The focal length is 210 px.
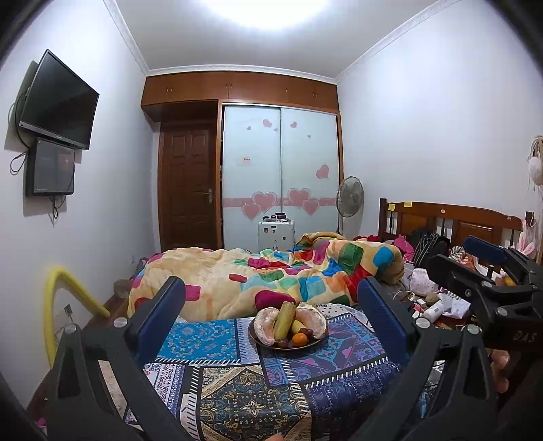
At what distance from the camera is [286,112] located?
234.3 centimetres

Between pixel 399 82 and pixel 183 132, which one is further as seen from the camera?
pixel 183 132

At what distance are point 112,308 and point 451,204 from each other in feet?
8.975

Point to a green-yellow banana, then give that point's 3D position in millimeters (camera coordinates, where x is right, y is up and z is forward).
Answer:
(284,320), at (28, -231, 434)

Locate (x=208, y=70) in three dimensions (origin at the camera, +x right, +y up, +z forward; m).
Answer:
(-0.792, 1.840, 2.027)

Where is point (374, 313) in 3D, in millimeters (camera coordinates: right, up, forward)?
(55, -51, 94)

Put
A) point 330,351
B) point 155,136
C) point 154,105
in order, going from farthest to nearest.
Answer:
point 155,136
point 154,105
point 330,351

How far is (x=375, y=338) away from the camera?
1.289 ft

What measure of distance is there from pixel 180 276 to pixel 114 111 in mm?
1744

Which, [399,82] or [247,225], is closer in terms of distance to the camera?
[399,82]

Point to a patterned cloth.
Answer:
(238, 390)

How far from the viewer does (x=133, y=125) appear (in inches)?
72.30

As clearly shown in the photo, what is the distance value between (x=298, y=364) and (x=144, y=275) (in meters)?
0.790

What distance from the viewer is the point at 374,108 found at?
177.0cm

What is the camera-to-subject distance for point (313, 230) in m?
2.516

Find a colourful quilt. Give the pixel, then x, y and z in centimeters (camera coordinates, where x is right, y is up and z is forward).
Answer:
(272,274), at (-0.1, -27.2, 98.7)

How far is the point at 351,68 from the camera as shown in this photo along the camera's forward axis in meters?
1.978

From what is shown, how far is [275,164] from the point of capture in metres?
2.384

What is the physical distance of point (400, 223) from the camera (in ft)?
5.133

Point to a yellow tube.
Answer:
(49,305)

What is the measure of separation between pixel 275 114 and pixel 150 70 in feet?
5.868
